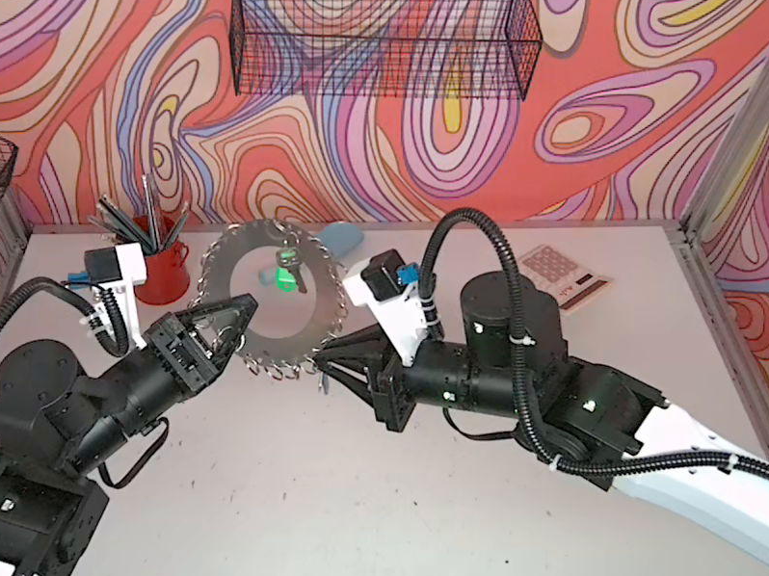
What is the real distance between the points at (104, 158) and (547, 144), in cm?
73.4
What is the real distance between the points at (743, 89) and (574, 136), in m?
0.253
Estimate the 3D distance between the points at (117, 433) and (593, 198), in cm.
99.3
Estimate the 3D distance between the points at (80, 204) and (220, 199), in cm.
24.6
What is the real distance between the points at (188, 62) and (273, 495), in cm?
63.4
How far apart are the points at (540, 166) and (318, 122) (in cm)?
38.5
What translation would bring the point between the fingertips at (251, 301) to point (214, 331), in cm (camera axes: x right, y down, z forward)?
-3.0, 2.7, -1.8
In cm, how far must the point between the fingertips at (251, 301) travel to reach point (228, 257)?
4.7
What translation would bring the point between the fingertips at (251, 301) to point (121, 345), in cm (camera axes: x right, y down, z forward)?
-9.2, 3.4, -8.2
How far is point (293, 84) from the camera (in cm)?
108.9
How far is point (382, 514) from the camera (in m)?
0.918
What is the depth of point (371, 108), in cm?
112.3
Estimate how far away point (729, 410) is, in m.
1.030
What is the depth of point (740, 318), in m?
1.168
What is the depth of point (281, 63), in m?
1.058
